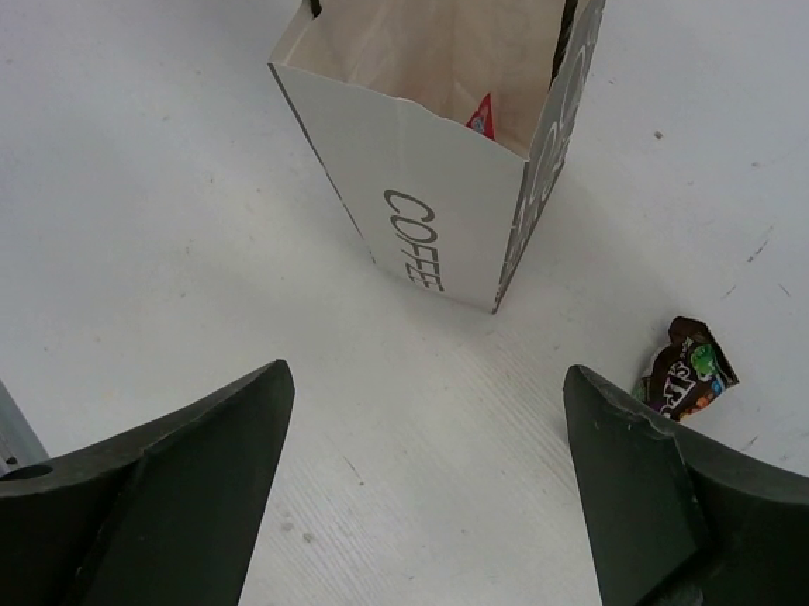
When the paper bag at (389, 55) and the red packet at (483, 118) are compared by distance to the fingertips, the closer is the paper bag.
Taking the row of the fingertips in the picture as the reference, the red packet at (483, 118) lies above it.
